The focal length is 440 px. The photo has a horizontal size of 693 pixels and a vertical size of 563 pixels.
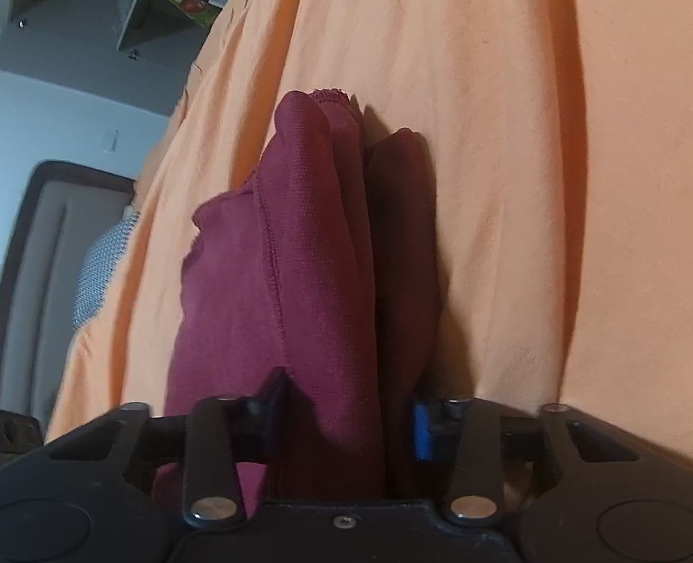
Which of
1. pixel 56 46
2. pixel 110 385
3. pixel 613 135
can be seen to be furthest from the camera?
pixel 56 46

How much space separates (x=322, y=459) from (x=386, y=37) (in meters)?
0.168

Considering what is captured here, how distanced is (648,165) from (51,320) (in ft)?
6.723

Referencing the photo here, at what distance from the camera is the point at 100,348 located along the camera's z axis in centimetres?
87.2

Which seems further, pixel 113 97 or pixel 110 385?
pixel 113 97

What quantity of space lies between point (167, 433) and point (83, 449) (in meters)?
0.018

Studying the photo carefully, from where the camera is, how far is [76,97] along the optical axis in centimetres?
214.3

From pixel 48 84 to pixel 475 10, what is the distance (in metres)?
2.858

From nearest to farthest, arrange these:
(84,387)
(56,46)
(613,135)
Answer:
(613,135) → (84,387) → (56,46)

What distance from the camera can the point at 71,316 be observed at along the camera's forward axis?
1.658 metres

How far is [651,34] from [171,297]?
0.403 meters

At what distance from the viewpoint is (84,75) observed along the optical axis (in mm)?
2187

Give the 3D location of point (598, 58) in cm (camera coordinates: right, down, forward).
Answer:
(6.2, -5.4, 8.6)

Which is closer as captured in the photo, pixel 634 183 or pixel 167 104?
pixel 634 183

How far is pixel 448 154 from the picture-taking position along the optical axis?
133mm

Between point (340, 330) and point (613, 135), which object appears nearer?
point (613, 135)

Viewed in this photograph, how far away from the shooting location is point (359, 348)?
0.109 metres

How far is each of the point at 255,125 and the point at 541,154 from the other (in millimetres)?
238

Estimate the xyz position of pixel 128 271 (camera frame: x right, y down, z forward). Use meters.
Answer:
(-0.310, -0.013, 0.581)

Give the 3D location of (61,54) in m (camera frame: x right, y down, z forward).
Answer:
(-1.795, -1.417, 2.103)

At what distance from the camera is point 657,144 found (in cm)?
7.4

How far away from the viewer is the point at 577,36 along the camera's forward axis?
9.2 centimetres

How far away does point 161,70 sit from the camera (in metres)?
2.526
